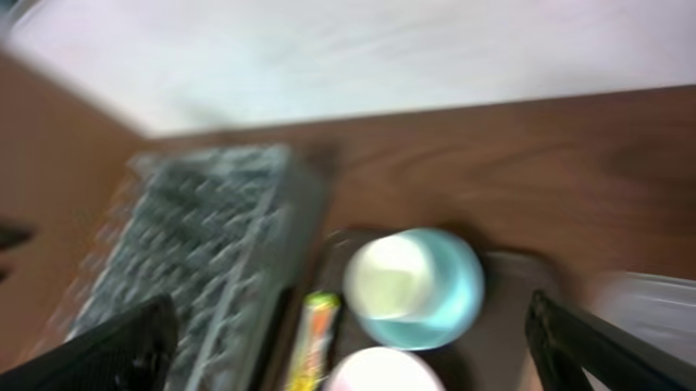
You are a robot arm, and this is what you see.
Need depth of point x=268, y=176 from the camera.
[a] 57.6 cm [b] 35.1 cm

a

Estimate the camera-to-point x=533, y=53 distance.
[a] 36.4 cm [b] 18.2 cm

a

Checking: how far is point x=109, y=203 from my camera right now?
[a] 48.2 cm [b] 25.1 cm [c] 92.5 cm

c

